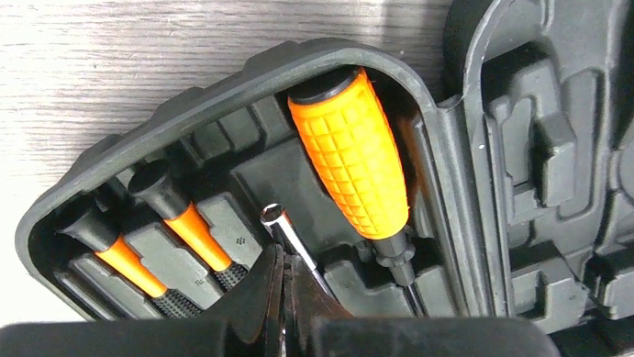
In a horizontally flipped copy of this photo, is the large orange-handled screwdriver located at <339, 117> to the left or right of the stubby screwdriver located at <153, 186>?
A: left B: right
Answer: A: left
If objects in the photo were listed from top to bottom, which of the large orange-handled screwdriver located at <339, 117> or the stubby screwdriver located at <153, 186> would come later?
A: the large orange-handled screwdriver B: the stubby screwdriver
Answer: B: the stubby screwdriver
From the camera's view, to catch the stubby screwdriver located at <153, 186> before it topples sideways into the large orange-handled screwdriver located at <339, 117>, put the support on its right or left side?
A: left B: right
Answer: B: right
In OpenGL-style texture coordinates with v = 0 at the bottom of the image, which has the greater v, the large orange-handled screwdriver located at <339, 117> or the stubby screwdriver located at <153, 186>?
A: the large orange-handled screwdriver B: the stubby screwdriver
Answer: A: the large orange-handled screwdriver
